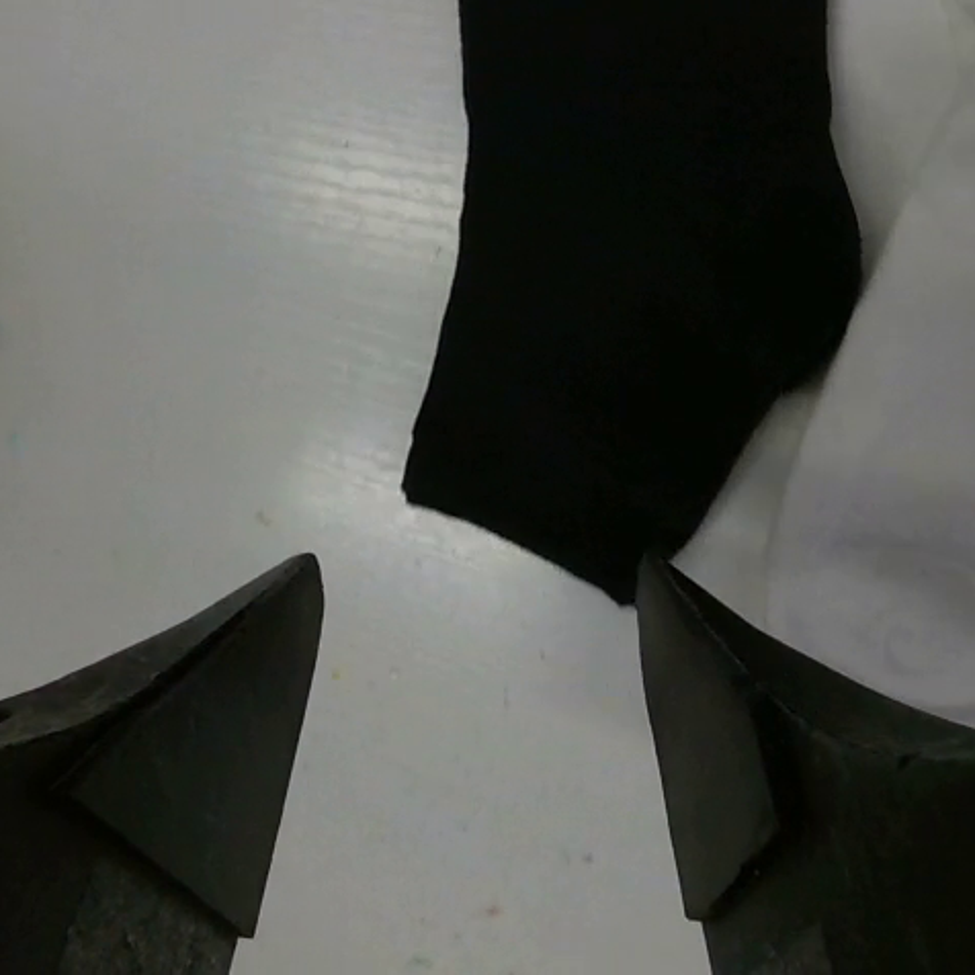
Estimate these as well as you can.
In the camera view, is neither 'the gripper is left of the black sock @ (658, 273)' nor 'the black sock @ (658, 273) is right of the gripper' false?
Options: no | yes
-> yes
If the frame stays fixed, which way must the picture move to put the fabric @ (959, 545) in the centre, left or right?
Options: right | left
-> left
